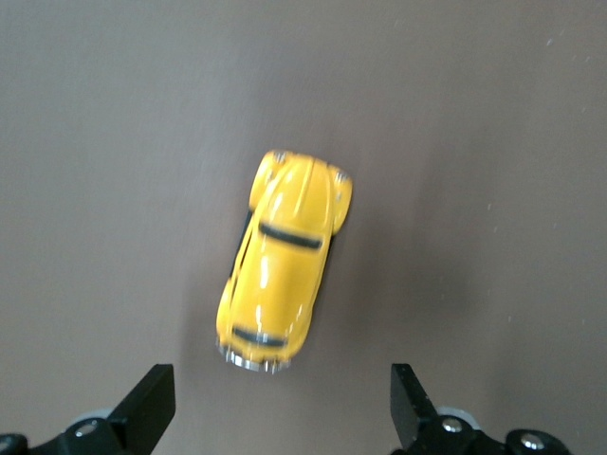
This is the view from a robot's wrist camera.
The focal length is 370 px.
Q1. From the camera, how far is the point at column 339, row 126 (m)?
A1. 0.191 m.

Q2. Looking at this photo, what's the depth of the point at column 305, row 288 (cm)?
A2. 16.9 cm.

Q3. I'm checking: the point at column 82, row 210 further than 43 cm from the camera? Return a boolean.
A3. False

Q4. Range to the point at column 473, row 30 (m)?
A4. 0.189 m.

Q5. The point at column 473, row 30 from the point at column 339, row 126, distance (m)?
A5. 0.086 m.

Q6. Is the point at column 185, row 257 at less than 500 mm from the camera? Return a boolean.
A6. True

